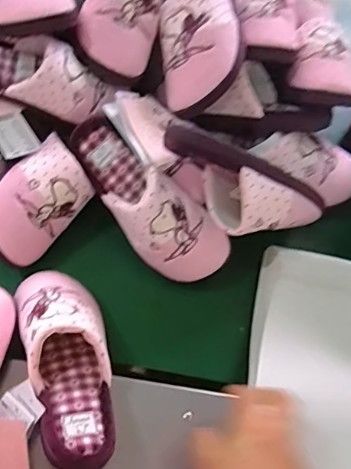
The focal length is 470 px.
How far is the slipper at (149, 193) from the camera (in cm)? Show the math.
Edge pixels: (72, 132), (214, 273)
Physical span across the line of sight ~ 24.1 cm
Apparent span = sqrt((214 - 72)**2 + (273 - 132)**2) = 200 px
Depth = focal length * physical span / apparent span = 470 * 24.1 / 200 = 56.6 cm
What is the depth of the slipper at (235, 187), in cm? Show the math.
Edge pixels: (166, 129), (320, 218)
Physical span across the line of sight ~ 20.6 cm
Apparent span = sqrt((320 - 166)**2 + (218 - 129)**2) = 178 px
Depth = focal length * physical span / apparent span = 470 * 20.6 / 178 = 54.4 cm
